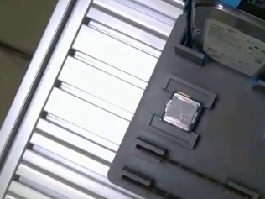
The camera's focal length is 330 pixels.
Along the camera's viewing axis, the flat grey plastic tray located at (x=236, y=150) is 35.0 centimetres out.
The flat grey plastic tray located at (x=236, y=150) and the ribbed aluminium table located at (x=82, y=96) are 18.5 centimetres apart.
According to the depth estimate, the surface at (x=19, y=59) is 125.9 centimetres from the camera.
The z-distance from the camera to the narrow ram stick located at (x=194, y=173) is 35.3 centimetres.
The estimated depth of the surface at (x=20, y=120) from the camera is 40.3 centimetres.
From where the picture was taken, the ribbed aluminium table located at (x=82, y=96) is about 39.2 centimetres away.
